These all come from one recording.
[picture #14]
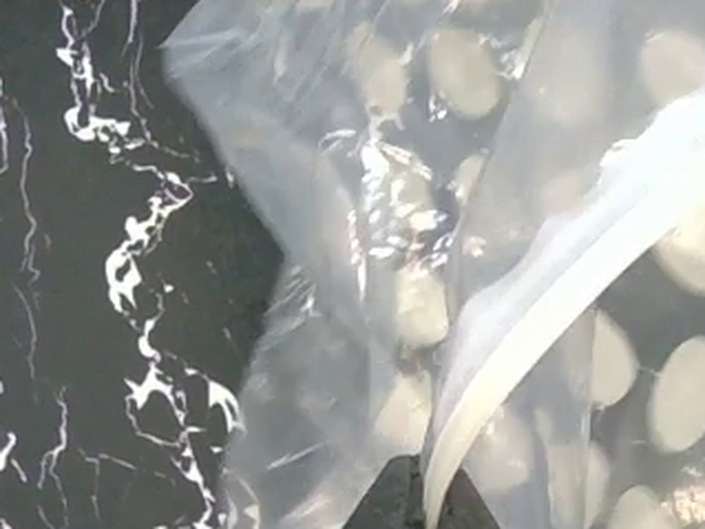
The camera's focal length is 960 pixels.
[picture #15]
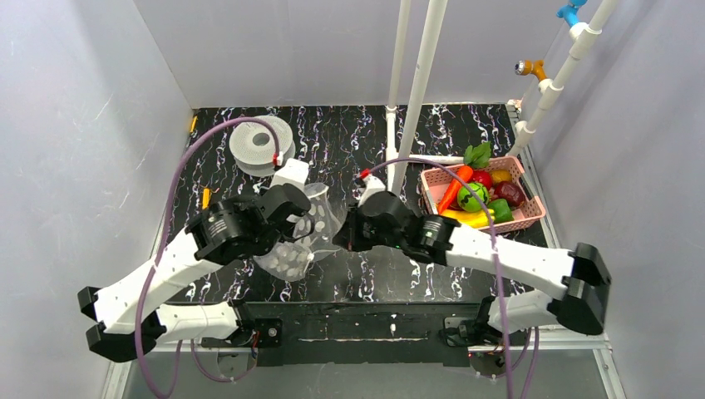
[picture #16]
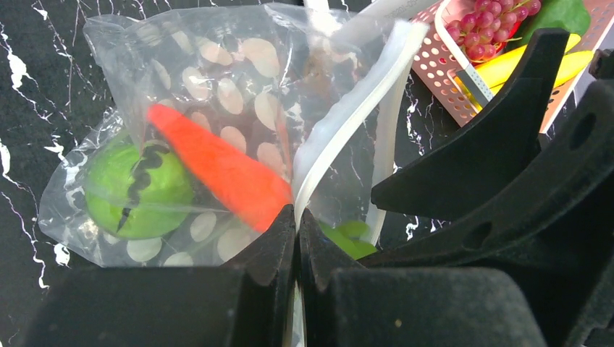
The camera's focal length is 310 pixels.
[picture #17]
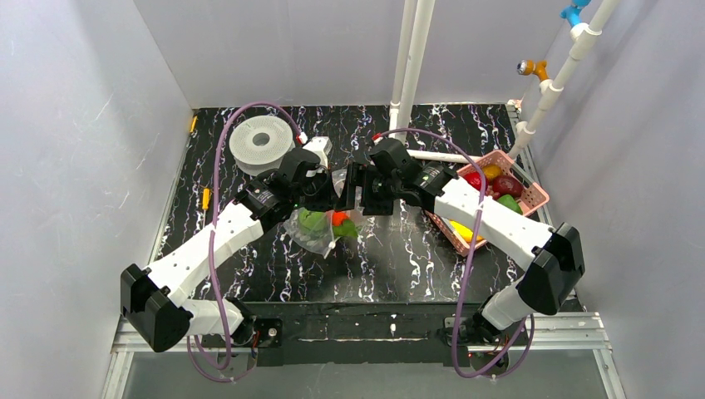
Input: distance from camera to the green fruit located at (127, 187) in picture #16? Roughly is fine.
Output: Looking through the camera, the green fruit located at (127, 187) in picture #16 is about 10 inches away.
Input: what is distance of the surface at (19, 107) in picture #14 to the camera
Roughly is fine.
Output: Along the camera's viewing axis, the surface at (19, 107) in picture #14 is 18 inches out.
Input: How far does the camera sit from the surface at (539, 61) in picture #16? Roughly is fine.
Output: Measured from the camera, the surface at (539, 61) in picture #16 is 5 inches away.
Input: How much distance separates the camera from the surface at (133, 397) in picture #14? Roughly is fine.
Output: Seen from the camera, the surface at (133, 397) in picture #14 lies at a depth of 17 inches.
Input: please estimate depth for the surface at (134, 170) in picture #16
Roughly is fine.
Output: The surface at (134, 170) in picture #16 lies at roughly 10 inches from the camera.
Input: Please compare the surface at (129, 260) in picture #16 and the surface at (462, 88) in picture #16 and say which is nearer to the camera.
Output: In the depth comparison of the surface at (129, 260) in picture #16 and the surface at (462, 88) in picture #16, the closer one is the surface at (129, 260) in picture #16.
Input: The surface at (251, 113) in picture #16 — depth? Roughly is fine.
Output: The surface at (251, 113) in picture #16 sits 11 inches from the camera.
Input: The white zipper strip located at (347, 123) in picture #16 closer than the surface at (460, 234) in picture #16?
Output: No.
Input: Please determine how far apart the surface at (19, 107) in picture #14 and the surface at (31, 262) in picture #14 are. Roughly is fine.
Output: Straight-line distance, the surface at (19, 107) in picture #14 to the surface at (31, 262) in picture #14: 3 inches.
